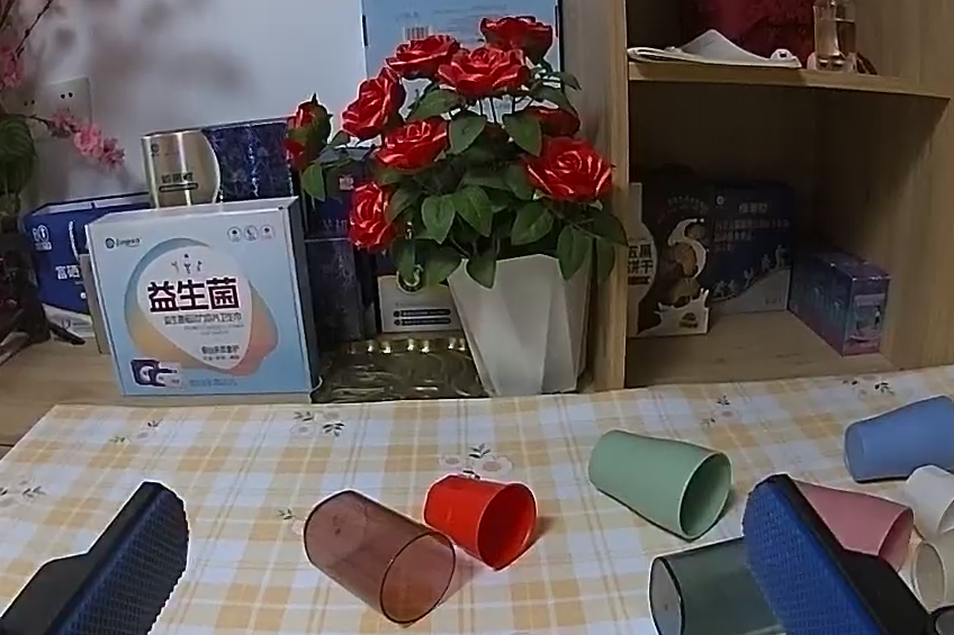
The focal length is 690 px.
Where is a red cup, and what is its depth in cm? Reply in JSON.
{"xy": [487, 519], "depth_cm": 49.5}
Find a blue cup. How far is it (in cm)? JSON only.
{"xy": [925, 433], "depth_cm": 50.9}
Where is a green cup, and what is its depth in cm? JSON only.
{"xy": [675, 483], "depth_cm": 48.5}
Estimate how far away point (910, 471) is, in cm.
51.6
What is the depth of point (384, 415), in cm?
73.5
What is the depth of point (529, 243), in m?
0.684
